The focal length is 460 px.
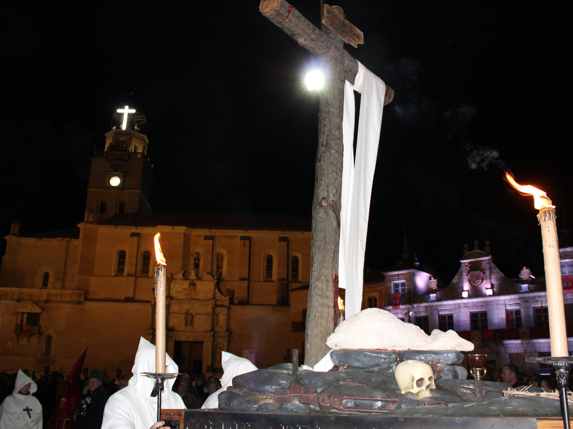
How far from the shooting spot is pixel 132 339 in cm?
3432

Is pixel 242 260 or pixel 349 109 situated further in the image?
pixel 242 260

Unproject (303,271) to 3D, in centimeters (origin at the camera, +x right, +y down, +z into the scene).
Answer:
(145, 490, 3939)

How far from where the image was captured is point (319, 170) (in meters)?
5.16

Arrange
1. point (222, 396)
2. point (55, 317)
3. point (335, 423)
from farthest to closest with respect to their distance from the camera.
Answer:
point (55, 317) → point (222, 396) → point (335, 423)

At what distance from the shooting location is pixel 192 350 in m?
35.0

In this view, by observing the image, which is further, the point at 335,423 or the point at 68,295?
the point at 68,295

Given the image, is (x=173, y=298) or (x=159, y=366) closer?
(x=159, y=366)

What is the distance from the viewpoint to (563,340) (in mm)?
2244

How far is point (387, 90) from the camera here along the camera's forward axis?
6083mm

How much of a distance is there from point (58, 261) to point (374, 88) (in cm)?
3960

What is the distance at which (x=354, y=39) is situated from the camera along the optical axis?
18.1ft

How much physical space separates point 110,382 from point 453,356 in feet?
44.9

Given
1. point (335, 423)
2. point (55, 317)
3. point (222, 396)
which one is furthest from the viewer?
point (55, 317)

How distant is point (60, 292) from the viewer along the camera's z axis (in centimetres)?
3548

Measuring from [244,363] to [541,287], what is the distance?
1077 inches

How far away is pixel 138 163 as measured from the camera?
151 ft

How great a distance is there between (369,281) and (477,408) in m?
34.5

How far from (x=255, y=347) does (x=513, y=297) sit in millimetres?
18371

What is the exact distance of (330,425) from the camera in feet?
7.52

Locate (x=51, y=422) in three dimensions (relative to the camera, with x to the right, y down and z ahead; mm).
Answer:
(-4653, 4123, 9148)

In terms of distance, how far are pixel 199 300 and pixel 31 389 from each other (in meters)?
25.8

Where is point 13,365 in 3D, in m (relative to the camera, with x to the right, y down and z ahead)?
(-19.70, 10.91, 33.45)
